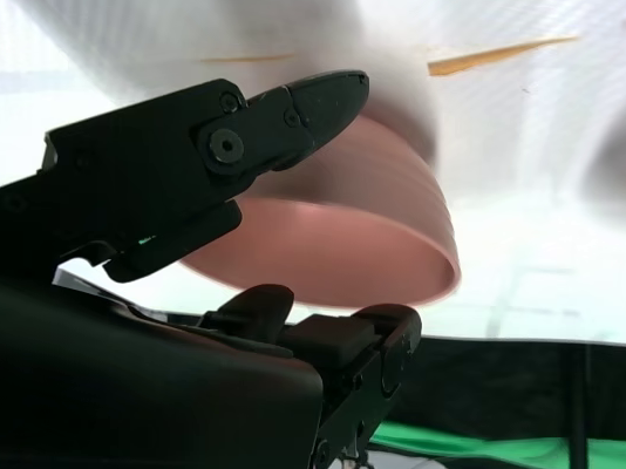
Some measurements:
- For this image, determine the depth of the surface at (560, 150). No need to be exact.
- Depth: 20 cm.
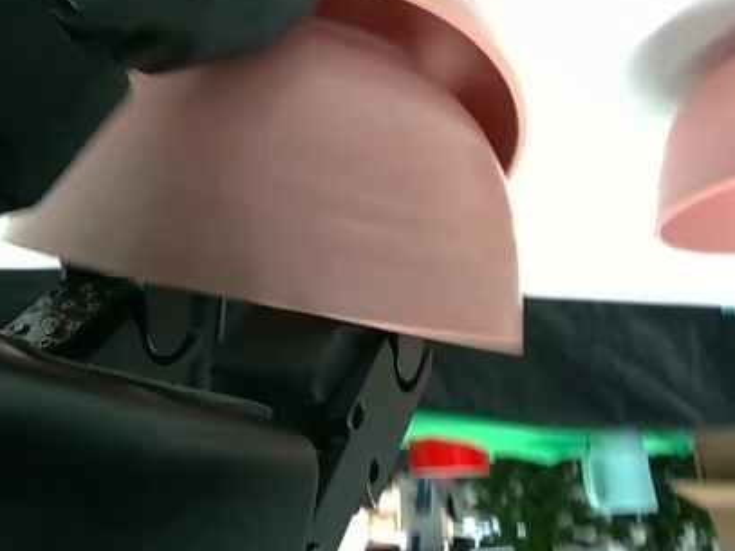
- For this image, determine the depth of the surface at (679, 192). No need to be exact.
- Depth: 24 cm.
